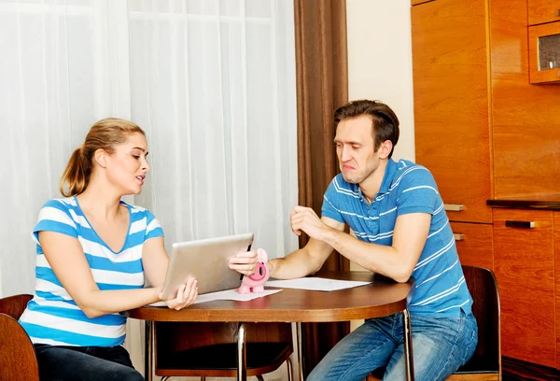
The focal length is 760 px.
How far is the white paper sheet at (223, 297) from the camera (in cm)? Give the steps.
Edges: (149, 305), (282, 290)
Actual size ≈ 37.9 cm
Size in the image = √((282 - 149)² + (305 - 290)²) = 134 px
Depth = focal length × actual size / size in the image = 760 × 37.9 / 134 = 215.0 cm
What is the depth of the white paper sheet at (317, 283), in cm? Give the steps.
Edges: (268, 280), (361, 286)
Actual size ≈ 28.4 cm
Size in the image = √((361 - 268)² + (286 - 280)²) = 93 px
Depth = focal length × actual size / size in the image = 760 × 28.4 / 93 = 232.1 cm
